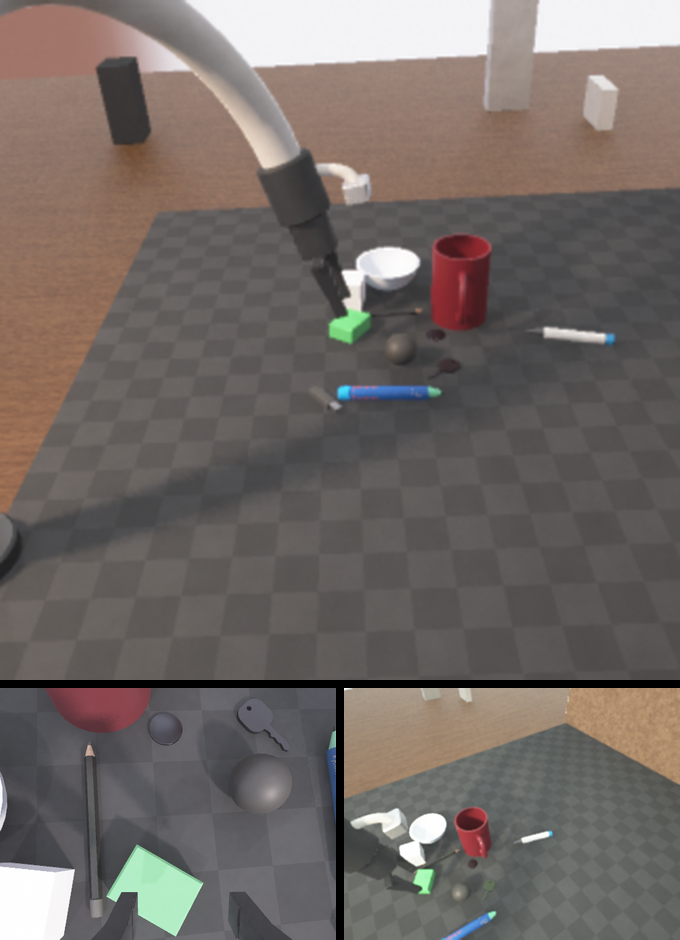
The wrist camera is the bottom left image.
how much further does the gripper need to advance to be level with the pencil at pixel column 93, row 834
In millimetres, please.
46 mm

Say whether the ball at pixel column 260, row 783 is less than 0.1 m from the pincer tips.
yes

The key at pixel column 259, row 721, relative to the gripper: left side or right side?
right

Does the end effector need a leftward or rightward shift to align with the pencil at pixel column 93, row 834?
left

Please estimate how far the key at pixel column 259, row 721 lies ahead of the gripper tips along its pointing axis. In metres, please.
0.088 m

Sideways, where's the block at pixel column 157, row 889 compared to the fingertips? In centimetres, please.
left 1.4 cm

